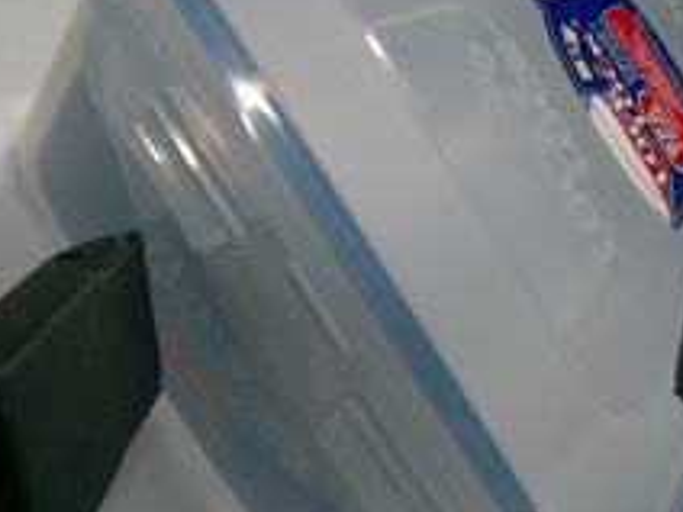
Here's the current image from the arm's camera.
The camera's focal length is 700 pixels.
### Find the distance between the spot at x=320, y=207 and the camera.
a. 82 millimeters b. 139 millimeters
a

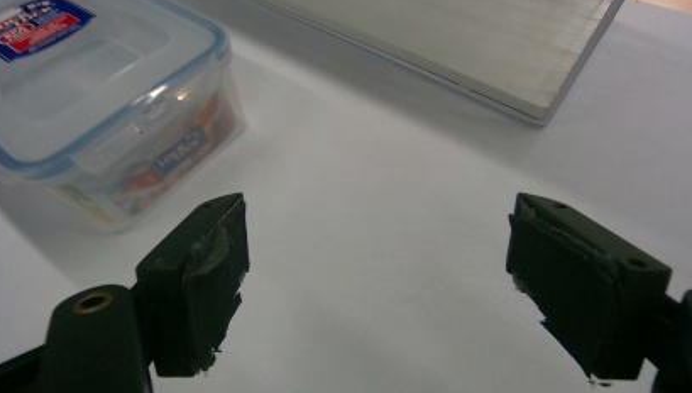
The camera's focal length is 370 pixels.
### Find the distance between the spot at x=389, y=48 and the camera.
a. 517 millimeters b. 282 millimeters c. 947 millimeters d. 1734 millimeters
b

